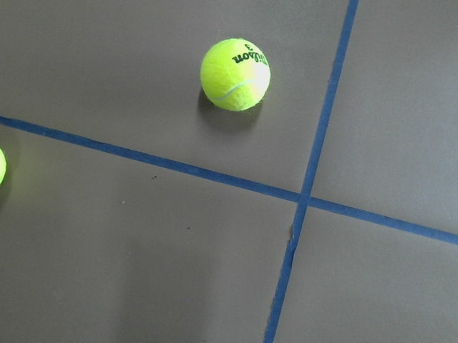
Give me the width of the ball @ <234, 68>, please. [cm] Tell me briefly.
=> About 6.5 centimeters across.
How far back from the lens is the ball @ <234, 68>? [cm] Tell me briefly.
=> 29.6 centimeters or so.
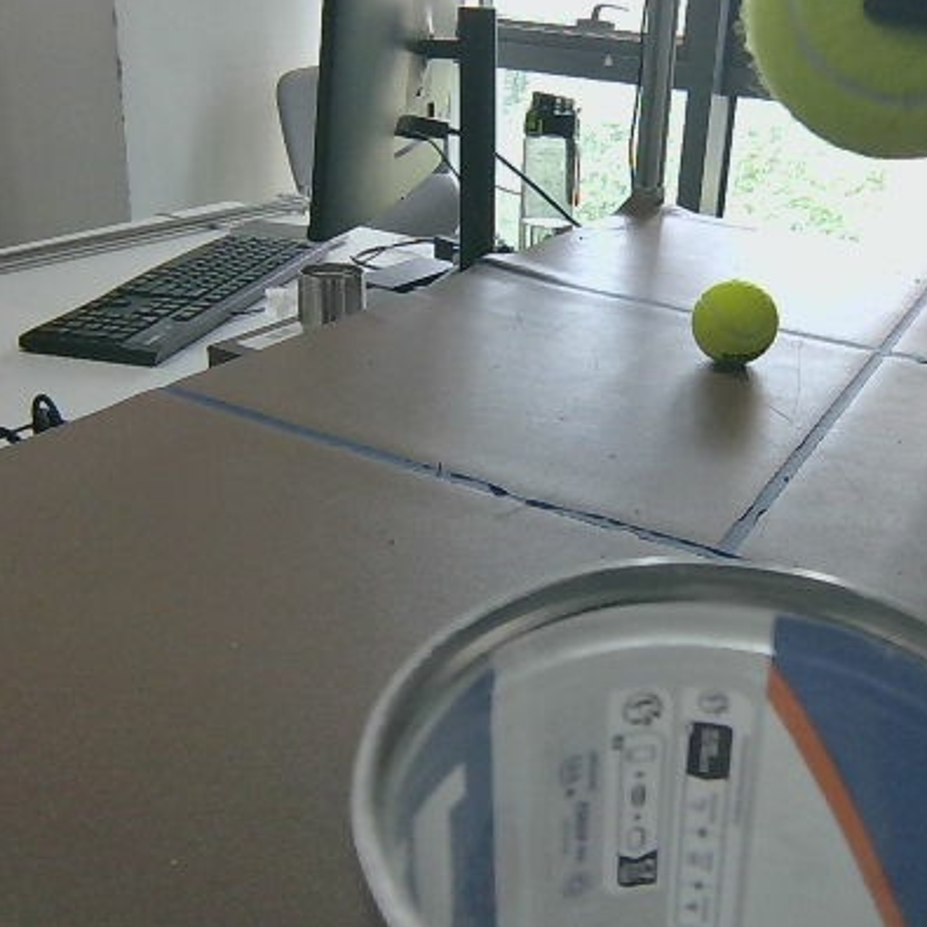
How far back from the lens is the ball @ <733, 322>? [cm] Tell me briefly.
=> 83.0 centimeters or so.
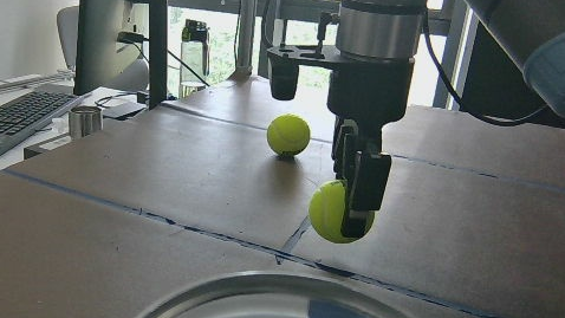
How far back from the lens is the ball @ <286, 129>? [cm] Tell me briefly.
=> 82.9 centimeters or so.
